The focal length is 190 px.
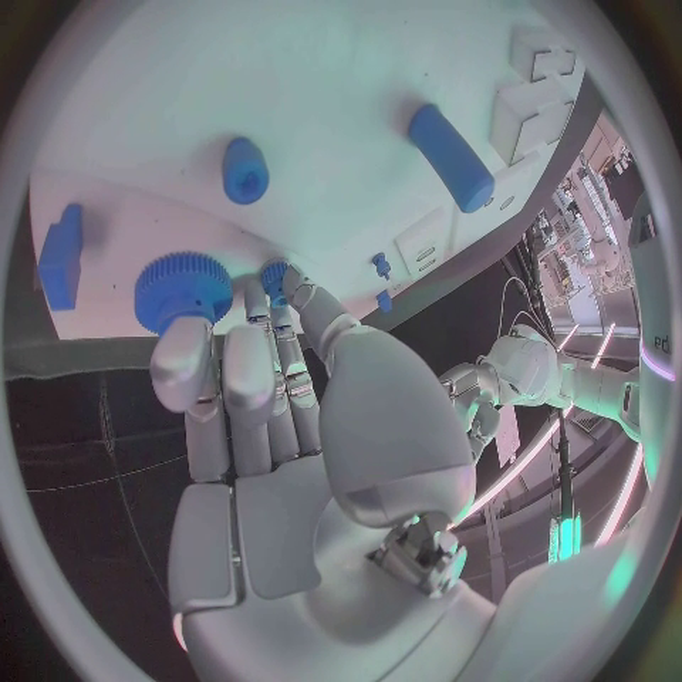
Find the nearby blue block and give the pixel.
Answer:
[60,255]

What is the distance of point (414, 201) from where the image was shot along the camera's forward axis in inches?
4.65

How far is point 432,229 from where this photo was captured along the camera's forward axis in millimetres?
155

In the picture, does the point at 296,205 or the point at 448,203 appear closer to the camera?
the point at 296,205

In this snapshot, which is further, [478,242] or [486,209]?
[478,242]

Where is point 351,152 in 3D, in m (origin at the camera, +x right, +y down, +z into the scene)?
(0.008, -0.064, 0.066)

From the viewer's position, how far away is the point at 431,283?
37.1 cm

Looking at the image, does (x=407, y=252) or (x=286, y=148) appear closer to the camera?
(x=286, y=148)

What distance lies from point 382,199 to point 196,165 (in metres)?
0.10

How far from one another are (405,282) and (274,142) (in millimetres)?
274

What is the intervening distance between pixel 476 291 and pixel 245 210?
85.0cm

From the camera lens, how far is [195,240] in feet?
0.25

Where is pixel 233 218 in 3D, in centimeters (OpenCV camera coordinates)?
(-4.2, -4.1, 6.8)

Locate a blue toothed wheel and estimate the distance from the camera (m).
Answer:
[181,289], 0.081 m

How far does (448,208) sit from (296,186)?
14.4 centimetres

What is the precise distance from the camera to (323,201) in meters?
0.09

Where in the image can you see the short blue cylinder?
(245, 169)

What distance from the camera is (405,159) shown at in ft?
0.26

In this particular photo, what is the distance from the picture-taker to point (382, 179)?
0.09 meters

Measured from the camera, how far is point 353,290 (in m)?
0.23
